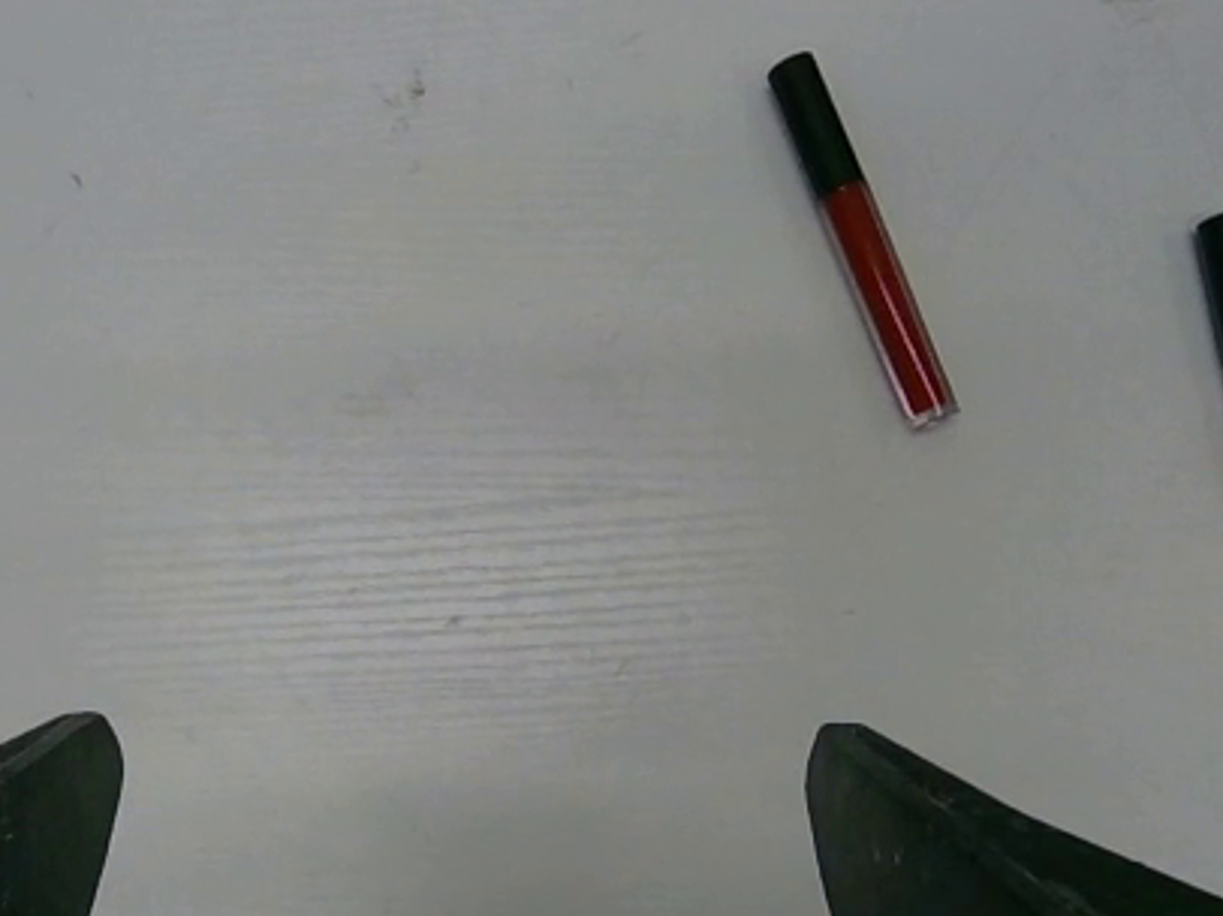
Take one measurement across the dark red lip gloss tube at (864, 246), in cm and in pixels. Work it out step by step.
Physical size ≈ 10.3 cm
Endpoints: (788, 58), (936, 424)
Apparent size = √((936 - 788)² + (424 - 58)²) = 395 px
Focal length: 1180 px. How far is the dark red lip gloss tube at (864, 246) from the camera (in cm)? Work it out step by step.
Depth = focal length × physical size / apparent size = 1180 × 10.3 / 395 = 30.8 cm
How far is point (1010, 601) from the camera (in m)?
0.303
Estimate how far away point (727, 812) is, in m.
0.299
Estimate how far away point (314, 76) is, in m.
0.316
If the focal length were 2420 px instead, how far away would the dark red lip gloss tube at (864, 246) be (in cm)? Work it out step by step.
Depth = focal length × physical size / apparent size = 2420 × 10.3 / 395 = 63.1 cm
